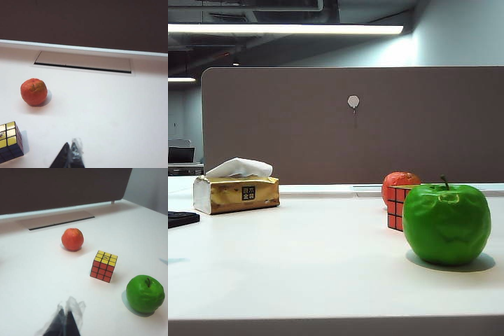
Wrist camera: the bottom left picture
Relative to the gripper, the green apple at (x=145, y=294) is on the right.
The cube at (x=104, y=266) is located 32.4 cm from the end effector's fingertips.
Measured from the fingertips, the red-orange fruit at (x=73, y=239) is 41.3 cm away.
